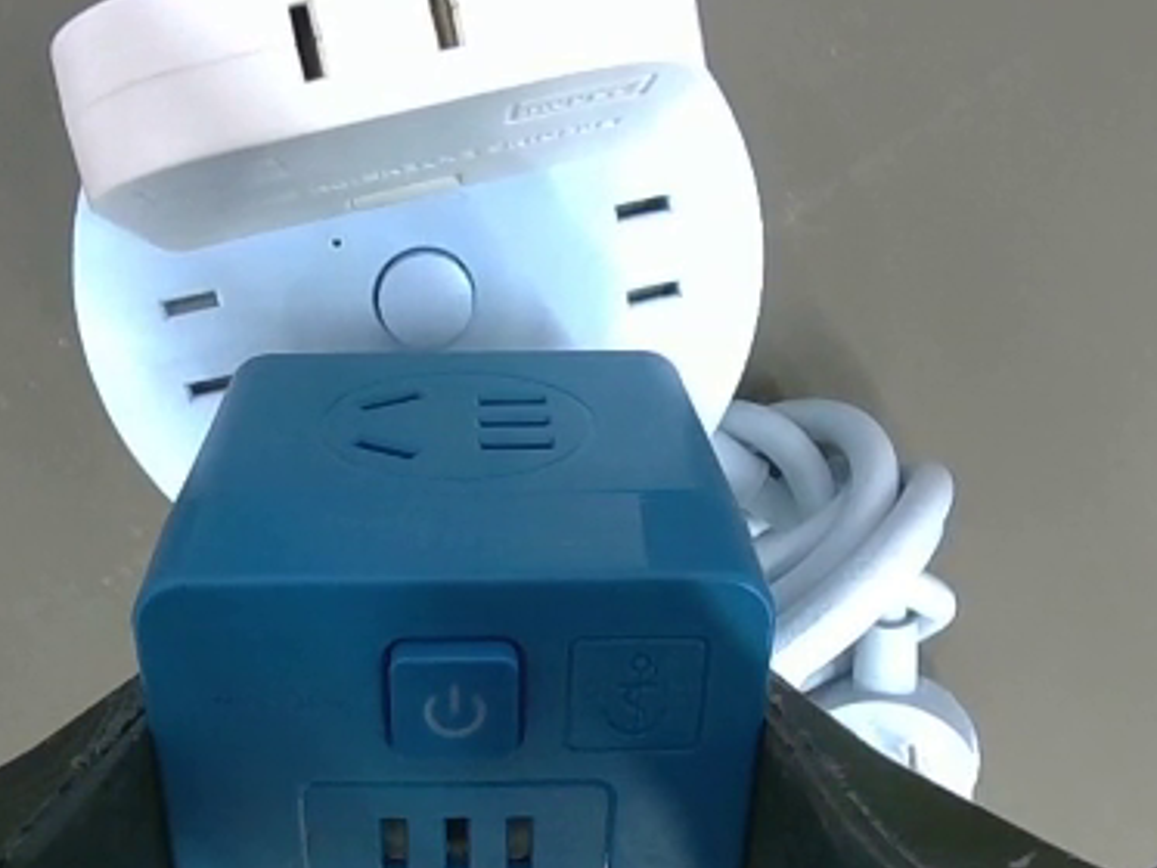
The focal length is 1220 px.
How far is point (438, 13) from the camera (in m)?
0.111
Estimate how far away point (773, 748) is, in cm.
11.5
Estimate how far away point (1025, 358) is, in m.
0.220
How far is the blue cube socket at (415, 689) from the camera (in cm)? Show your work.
Physical size ≈ 5.8 cm
Edges: (147, 692), (765, 687)
Size in the image = √((765 - 147)² + (692 - 687)²) = 618 px
Distance from the camera = focal length × physical size / size in the image = 1220 × 5.8 / 618 = 11.4 cm
